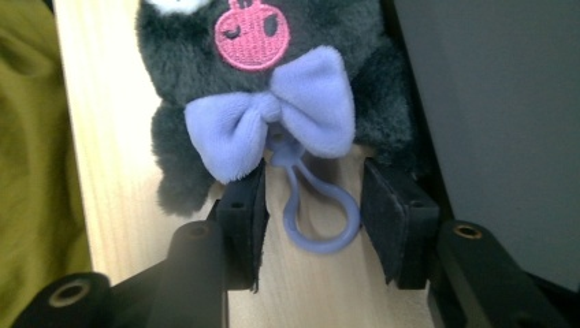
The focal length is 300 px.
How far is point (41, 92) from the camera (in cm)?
20.1
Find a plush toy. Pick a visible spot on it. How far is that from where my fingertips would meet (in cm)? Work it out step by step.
Where the fingertips would meet: pixel (313, 181), depth ≈ 11.2 cm
Plush toy: pixel (272, 70), depth ≈ 9.8 cm
Forward = object depth − fingertip depth = 9.8 − 11.2 = -1.4 cm
Right of the fingertips ≈ -1.4 cm
Down from the fingertips ≈ -3.7 cm
Straight-line distance = √(forward² + right² + down²) = √((-1.4)² + (-1.4)² + (-3.7)²) = 4.2 cm
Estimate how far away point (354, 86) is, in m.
0.11
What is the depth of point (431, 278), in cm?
6.9
